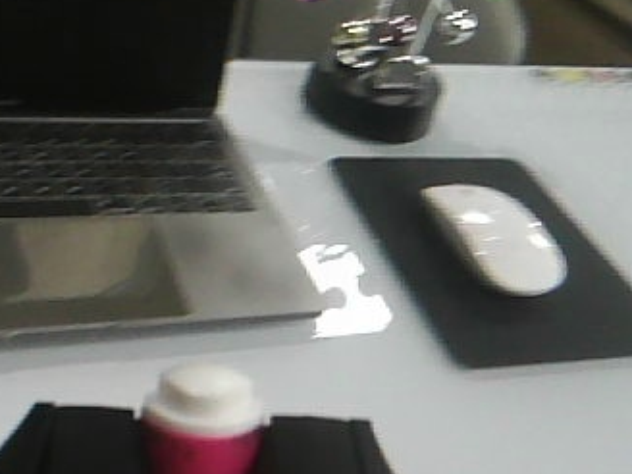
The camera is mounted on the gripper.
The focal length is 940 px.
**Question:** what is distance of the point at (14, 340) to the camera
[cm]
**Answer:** Maybe 46.4 cm.

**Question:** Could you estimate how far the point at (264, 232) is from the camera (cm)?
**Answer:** The camera is 58.9 cm from the point at (264, 232).

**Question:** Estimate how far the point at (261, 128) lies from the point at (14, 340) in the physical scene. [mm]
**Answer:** That's roughly 298 mm.

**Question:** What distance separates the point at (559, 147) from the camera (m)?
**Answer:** Close to 0.799 m.

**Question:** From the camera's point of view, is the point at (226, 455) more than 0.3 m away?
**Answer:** no

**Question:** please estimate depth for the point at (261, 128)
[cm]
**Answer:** Close to 70.7 cm.

